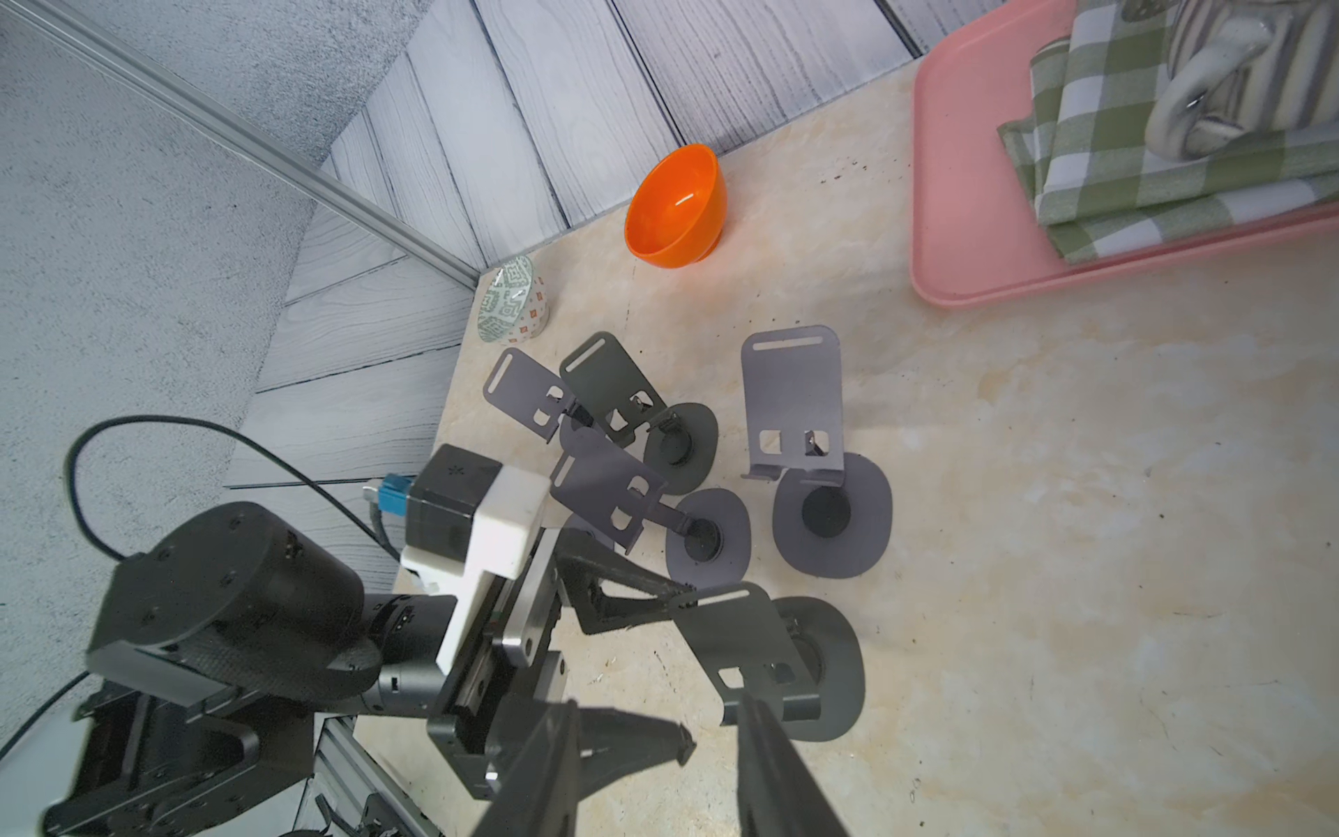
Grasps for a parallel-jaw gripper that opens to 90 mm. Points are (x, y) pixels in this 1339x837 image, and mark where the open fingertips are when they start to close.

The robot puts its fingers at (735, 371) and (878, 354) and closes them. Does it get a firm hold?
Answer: Yes

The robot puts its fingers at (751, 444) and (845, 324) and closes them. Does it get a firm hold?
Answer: No

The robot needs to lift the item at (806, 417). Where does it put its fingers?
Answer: [[740, 416], [868, 416]]

